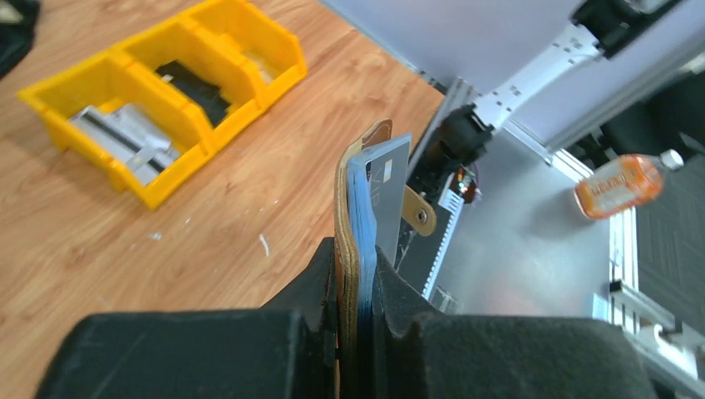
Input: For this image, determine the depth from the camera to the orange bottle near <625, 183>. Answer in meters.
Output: 0.74 meters
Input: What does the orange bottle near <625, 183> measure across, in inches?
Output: 4 inches
